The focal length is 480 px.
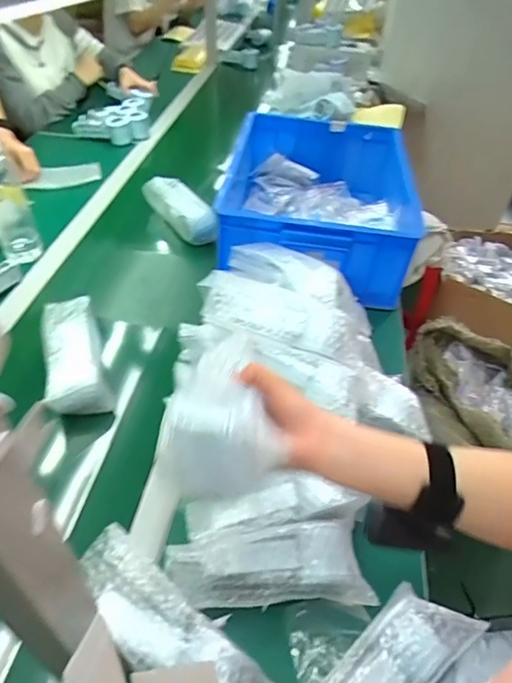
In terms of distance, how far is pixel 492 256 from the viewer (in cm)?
166.6

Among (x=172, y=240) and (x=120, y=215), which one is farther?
(x=120, y=215)

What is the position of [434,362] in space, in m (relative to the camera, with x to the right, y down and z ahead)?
(0.445, 0.052, 1.207)

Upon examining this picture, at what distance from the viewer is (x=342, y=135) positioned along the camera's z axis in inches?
41.54

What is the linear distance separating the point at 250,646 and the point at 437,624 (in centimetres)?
19.3

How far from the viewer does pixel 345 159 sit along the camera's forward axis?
1075mm

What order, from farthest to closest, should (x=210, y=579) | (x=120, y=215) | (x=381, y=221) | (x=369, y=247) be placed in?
(x=120, y=215), (x=381, y=221), (x=369, y=247), (x=210, y=579)

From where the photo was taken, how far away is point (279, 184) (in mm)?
1076

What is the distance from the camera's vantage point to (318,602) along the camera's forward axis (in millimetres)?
500

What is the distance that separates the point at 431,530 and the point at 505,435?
33.85 inches

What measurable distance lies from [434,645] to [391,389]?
0.281 metres

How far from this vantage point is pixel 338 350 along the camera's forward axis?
1.963 ft

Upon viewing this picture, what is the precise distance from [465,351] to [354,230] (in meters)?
0.679

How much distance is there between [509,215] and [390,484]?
92.44 inches

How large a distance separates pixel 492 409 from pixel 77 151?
126.5 centimetres

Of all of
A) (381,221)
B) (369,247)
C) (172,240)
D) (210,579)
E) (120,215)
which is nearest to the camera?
(210,579)

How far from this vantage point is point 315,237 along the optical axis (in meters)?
0.777

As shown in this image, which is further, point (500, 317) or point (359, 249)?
point (500, 317)

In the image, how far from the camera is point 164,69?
1755 mm

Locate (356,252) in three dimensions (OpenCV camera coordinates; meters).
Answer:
(0.163, -0.145, 0.786)

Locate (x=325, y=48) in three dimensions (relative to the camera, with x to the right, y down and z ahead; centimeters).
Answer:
(21.5, -90.1, 149.0)

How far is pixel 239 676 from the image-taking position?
414 mm

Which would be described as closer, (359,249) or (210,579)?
(210,579)
